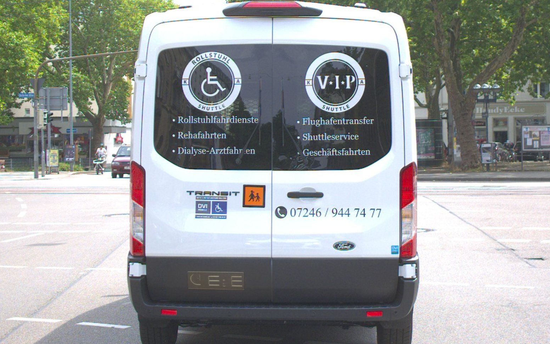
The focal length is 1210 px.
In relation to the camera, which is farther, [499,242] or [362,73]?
[499,242]

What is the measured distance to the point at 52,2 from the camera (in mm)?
76160

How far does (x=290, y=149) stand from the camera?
25.2 feet

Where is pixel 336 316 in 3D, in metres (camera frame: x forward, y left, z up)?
(7.68, -0.39, -0.91)

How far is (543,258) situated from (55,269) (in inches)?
239

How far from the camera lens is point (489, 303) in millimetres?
11634

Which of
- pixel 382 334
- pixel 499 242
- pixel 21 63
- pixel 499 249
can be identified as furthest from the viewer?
pixel 21 63

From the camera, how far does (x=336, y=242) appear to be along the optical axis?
25.1 feet

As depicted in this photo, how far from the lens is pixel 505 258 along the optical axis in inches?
598

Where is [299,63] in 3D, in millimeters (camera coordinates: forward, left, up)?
(7674, -156, 685)

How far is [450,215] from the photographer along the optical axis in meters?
22.4

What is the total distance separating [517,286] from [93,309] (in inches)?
177

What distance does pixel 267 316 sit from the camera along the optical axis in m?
7.65

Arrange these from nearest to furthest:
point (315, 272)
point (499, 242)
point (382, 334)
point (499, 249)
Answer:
point (315, 272) < point (382, 334) < point (499, 249) < point (499, 242)

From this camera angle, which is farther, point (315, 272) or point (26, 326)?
point (26, 326)

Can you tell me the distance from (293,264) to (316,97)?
105 cm

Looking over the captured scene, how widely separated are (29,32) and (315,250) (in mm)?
65768

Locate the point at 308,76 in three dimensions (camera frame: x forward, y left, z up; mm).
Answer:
(7738, -213, 607)

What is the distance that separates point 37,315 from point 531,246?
801cm

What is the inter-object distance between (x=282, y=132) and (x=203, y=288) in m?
1.11

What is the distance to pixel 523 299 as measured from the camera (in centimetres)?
1170

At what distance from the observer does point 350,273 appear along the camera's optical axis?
7.62 meters

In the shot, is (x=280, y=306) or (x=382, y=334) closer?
(x=280, y=306)
